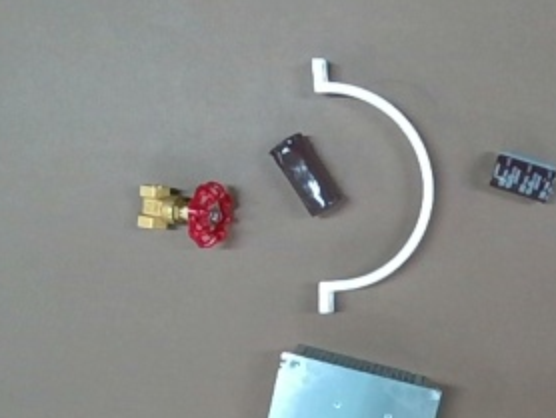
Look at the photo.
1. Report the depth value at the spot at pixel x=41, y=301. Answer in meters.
About 0.694 m.
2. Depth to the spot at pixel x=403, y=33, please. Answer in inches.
It's about 24.4 in away.
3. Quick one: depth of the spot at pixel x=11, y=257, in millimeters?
The camera is 697 mm from the spot at pixel x=11, y=257.
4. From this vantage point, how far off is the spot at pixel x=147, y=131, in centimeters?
Approximately 66.7 cm.
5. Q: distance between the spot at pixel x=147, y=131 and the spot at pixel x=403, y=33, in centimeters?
Approximately 22.1 cm.
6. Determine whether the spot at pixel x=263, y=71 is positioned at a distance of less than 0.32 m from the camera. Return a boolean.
false
